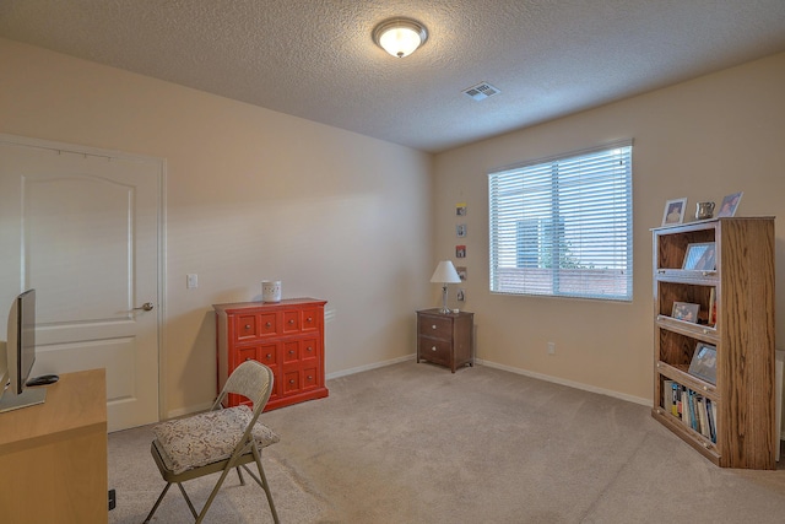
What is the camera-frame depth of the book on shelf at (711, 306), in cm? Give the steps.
Edges: (712, 287), (712, 326)
Physical span across the view ≈ 26.6 cm
Span in the image = 326 − 287 = 39 px
Focal length ≈ 390 px
Depth = focal length × physical span ÷ span in the image = 390 × 26.6 ÷ 39 = 266.0 cm
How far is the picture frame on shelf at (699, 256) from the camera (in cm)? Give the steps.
Edges: (683, 258), (716, 258)
Physical span across the view ≈ 23.0 cm
Span in the image = 716 − 683 = 33 px
Depth = focal length × physical span ÷ span in the image = 390 × 23.0 ÷ 33 = 271.8 cm
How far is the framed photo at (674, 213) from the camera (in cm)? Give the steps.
Edges: (673, 199), (673, 224)
Physical span across the view ≈ 20.7 cm
Span in the image = 224 − 199 = 25 px
Depth = focal length × physical span ÷ span in the image = 390 × 20.7 ÷ 25 = 322.9 cm
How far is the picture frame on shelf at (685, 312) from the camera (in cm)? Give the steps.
Edges: (671, 310), (698, 314)
Physical span across the view ≈ 20.5 cm
Span in the image = √((698 − 671)² + (314 − 310)²) = 27 px
Depth = focal length × physical span ÷ span in the image = 390 × 20.5 ÷ 27 = 296.1 cm
